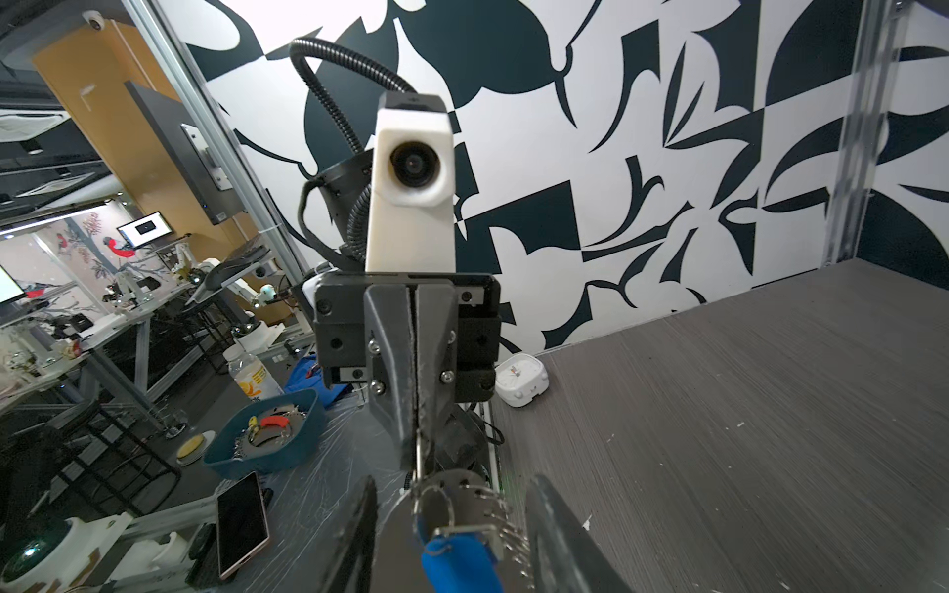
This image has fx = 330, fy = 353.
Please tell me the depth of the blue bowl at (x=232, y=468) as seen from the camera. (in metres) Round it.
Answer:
Roughly 0.66 metres.
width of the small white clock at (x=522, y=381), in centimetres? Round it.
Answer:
Roughly 10 centimetres.
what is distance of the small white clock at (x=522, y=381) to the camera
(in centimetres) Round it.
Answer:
Roughly 59 centimetres.
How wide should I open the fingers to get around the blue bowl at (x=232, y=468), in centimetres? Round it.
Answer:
Roughly 26 centimetres.
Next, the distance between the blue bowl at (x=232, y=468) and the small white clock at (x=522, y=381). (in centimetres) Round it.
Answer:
Roughly 59 centimetres.
